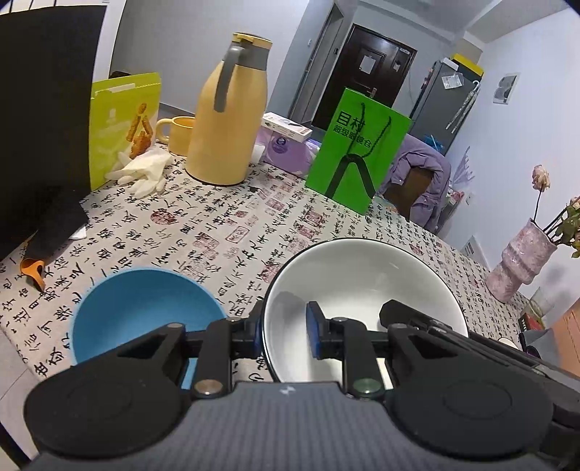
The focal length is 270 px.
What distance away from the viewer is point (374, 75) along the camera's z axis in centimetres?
393.9

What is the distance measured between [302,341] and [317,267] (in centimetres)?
4.3

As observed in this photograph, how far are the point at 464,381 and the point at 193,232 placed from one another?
0.423m

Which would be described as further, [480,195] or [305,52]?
[305,52]

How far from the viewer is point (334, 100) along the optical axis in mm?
4378

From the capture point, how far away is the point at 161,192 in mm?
475

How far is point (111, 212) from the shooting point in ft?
1.267

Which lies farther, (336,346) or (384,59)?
(384,59)

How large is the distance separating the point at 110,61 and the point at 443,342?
302.4 centimetres

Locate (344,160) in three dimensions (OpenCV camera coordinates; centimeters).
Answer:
(13.8, -19.8, 63.3)

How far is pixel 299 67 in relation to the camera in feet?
9.397

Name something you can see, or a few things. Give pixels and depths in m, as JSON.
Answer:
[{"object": "yellow jug", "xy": [228, 123], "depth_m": 0.473}, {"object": "yellow mug", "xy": [178, 133], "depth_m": 0.581}, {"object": "blue bowl", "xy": [141, 312], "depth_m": 0.255}, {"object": "yellow-green bag", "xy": [123, 123], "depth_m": 0.412}, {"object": "green bag", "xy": [357, 151], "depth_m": 0.613}, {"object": "cloth", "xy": [218, 231], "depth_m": 0.447}]

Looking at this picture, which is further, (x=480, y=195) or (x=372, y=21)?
(x=372, y=21)

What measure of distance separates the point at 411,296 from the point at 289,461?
0.145 metres

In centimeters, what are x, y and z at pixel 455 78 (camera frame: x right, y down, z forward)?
(186.6, -182.1, 219.0)

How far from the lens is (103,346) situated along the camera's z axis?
20.8 cm

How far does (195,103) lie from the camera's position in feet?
9.294

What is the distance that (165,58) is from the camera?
2601 mm
